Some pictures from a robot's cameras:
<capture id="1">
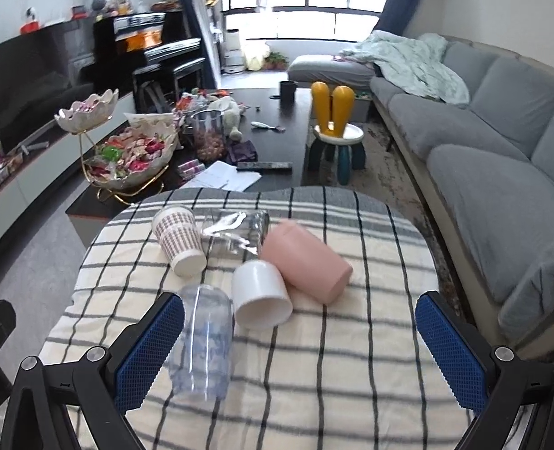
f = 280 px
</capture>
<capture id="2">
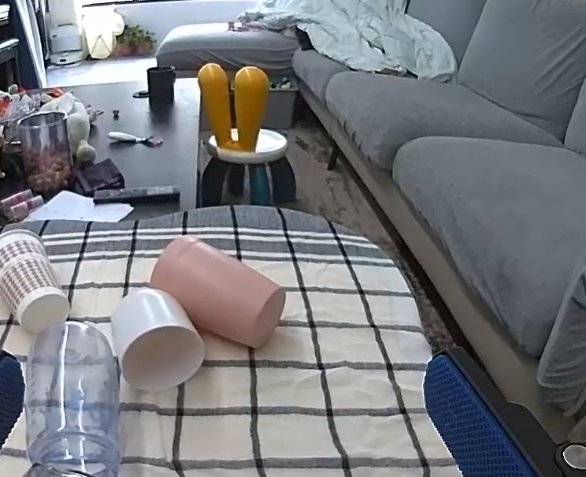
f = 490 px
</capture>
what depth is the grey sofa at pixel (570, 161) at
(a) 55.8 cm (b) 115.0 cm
(b)
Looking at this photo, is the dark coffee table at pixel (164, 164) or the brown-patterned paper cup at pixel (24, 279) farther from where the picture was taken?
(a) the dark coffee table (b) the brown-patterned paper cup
(a)
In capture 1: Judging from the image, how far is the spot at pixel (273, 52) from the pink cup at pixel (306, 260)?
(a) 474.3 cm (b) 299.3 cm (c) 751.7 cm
(a)
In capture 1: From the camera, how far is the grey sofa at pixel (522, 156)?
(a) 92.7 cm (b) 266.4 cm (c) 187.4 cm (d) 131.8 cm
(a)
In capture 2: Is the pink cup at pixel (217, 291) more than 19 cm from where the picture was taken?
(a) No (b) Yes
(b)
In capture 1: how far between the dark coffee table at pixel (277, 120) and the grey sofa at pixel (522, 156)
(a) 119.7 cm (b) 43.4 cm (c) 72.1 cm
(a)
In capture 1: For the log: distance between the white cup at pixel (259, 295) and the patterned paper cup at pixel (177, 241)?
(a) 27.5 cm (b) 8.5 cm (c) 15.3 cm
(c)
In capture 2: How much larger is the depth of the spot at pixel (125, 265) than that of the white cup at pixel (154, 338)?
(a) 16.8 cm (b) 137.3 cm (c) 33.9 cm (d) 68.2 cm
(a)
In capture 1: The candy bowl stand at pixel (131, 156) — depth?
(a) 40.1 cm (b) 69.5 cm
(b)
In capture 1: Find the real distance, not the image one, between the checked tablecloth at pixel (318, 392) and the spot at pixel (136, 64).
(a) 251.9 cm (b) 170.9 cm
(a)
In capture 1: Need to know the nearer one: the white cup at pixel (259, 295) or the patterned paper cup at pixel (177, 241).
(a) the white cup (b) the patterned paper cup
(a)
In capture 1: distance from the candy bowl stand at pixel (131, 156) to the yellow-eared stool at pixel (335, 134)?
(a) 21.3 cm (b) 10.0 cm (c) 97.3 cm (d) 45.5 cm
(c)
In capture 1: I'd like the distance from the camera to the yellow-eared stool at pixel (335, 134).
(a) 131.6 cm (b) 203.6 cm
(a)
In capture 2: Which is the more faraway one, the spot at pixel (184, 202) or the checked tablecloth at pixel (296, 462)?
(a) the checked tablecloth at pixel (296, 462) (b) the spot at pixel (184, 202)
(b)
